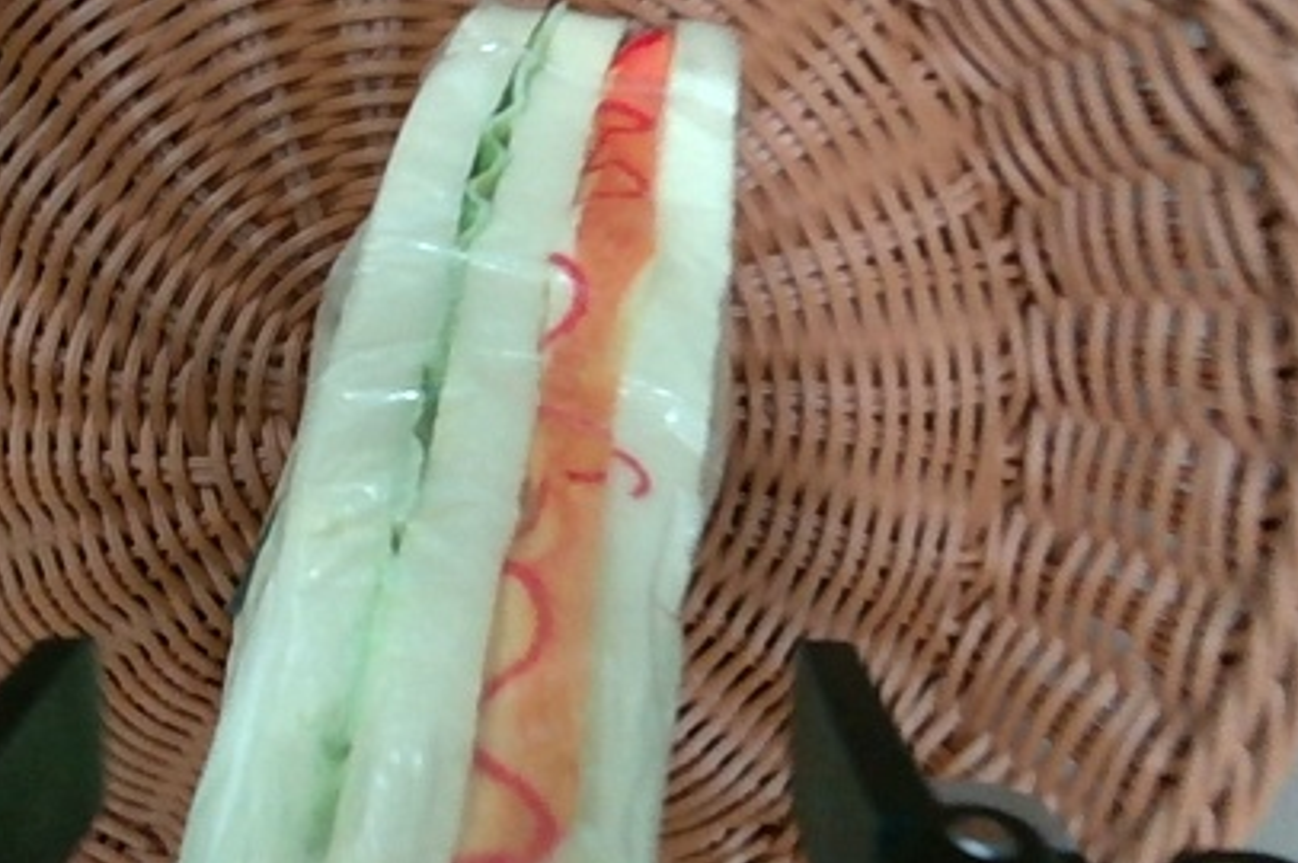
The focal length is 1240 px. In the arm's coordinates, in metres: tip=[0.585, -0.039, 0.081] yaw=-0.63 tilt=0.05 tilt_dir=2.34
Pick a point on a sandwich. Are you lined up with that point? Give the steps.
Sandwich: pixel (493, 576)
Spot straight below the gripper: (457, 665)
Error right in the picture ≈ 0.007 m
Error up in the picture ≈ 0.021 m
Picture right, in the arm's axes = (cos(yaw), sin(yaw)) = (cos(-0.63), sin(-0.63)) = (0.808, -0.589)
Picture up, in the arm's axes = (-sin(yaw), cos(yaw)) = (0.589, 0.808)
Move = error right × picture right + error up × picture up = 0.007 × (0.808, -0.589) + 0.021 × (0.589, 0.808) = (0.018, 0.013) m
New position = tip + move = (0.585, -0.039) + (0.018, 0.013) = (0.603, -0.026) m
Distance to move = √(0.018² + 0.013²) = 0.022 m
Lined up (within 0.02 m)? 0.022 ≥ 0.02, so no
